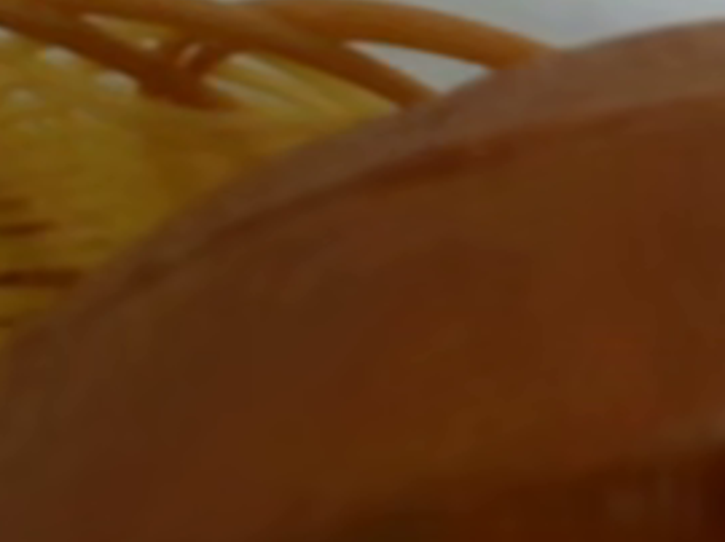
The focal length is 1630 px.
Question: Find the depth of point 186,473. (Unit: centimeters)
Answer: The depth is 8.1 cm.

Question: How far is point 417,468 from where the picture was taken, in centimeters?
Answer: Estimated at 7.9 cm.

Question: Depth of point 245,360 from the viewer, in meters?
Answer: Close to 0.082 m.

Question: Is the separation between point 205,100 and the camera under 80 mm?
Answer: No.

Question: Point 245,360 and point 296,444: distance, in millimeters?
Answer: Close to 5 mm.

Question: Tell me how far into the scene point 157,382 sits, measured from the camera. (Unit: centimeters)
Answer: Approximately 8.3 cm.

